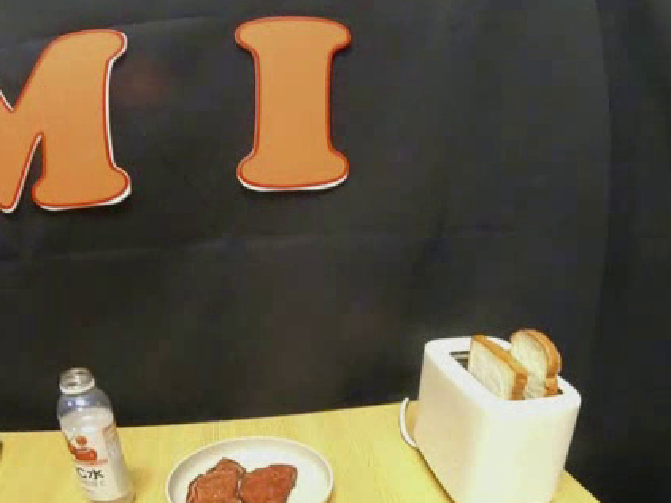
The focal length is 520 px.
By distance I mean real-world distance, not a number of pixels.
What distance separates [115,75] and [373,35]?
0.39 metres

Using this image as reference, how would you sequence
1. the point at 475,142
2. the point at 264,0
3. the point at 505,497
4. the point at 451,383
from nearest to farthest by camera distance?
1. the point at 505,497
2. the point at 451,383
3. the point at 264,0
4. the point at 475,142

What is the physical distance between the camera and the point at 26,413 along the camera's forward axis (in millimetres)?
713

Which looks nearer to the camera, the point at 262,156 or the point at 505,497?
the point at 505,497

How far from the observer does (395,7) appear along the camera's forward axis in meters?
0.73

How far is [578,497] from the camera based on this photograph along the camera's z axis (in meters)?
0.49

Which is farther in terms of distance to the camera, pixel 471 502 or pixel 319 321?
pixel 319 321

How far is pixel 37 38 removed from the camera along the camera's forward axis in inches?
24.41

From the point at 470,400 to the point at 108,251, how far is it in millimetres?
554

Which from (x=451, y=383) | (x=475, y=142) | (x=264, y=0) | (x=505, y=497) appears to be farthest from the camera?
(x=475, y=142)

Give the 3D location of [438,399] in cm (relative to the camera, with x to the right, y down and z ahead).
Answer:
(12.4, 19.6, 57.2)

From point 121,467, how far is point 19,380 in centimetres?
34.5

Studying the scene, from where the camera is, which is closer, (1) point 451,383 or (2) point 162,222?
(1) point 451,383

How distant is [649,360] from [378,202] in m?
0.55

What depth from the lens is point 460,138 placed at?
0.79 m

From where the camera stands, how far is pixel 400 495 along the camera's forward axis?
527mm

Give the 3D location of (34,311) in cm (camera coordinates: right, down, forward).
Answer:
(-47.2, 8.8, 69.5)

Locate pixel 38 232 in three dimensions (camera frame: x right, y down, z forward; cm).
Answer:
(-44.3, -5.1, 67.8)

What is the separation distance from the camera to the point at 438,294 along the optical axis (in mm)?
831

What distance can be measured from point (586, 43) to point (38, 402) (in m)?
1.21

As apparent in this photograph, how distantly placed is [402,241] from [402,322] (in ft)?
0.50

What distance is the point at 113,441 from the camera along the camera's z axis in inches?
19.63

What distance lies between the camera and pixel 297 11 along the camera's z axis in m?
0.70
